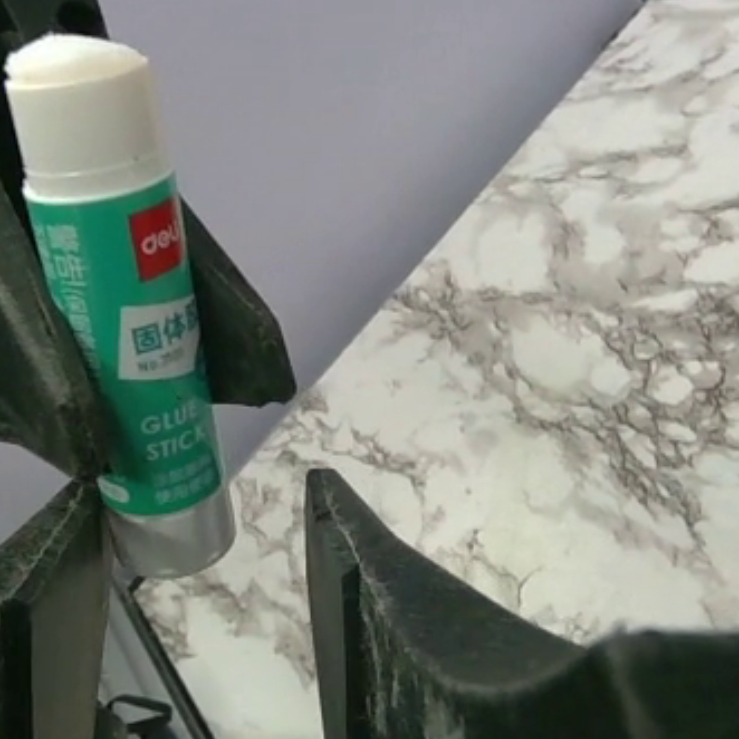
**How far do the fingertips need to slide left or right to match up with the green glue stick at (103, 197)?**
Approximately 0.011m left.

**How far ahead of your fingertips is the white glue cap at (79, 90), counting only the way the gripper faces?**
0.008m forward.

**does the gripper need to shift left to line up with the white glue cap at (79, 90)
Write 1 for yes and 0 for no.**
1

